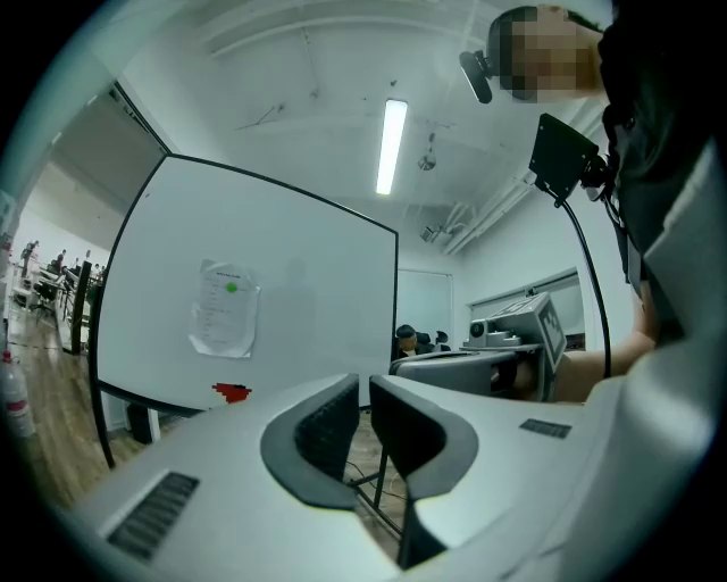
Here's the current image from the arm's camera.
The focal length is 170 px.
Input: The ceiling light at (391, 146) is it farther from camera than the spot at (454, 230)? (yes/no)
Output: no
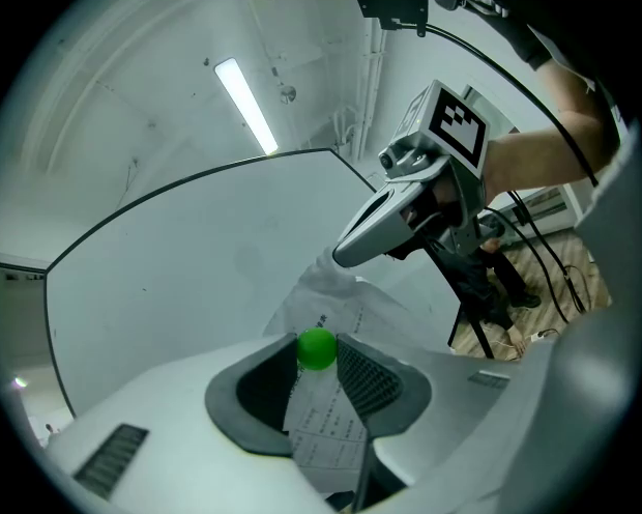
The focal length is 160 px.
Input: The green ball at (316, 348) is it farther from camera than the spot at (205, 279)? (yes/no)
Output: no
